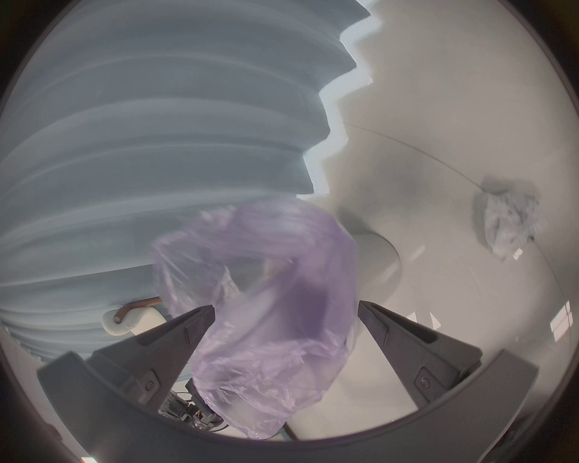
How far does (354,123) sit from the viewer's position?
0.330m

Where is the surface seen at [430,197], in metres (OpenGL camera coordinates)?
(0.272, 0.065, -0.231)

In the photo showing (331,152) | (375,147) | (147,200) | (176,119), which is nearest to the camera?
(176,119)

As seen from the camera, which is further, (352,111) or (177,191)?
(352,111)

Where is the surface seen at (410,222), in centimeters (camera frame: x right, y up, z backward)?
(25.6, 2.0, -27.3)

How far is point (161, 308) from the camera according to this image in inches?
21.45

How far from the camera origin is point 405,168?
0.862 ft

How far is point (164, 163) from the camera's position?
0.258 metres

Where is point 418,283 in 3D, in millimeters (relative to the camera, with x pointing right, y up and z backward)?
(278, -111, -262)

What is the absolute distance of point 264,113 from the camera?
274 mm

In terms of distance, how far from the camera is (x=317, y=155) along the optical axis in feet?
1.479

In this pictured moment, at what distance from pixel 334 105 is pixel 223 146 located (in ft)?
1.059

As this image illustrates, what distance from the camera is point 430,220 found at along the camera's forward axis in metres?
0.237

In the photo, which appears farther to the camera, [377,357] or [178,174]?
[377,357]

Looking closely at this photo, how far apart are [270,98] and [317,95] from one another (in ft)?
0.639

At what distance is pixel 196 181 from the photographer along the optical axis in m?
0.285

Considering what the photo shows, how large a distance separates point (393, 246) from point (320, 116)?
361 millimetres

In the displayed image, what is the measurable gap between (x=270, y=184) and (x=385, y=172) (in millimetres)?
276

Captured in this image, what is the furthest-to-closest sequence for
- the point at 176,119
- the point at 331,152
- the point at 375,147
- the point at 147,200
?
the point at 331,152, the point at 375,147, the point at 147,200, the point at 176,119

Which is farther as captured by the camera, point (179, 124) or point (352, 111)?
point (352, 111)

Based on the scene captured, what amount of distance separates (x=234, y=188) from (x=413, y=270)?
0.434m

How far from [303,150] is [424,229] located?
386 millimetres

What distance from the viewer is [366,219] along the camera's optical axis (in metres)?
0.365
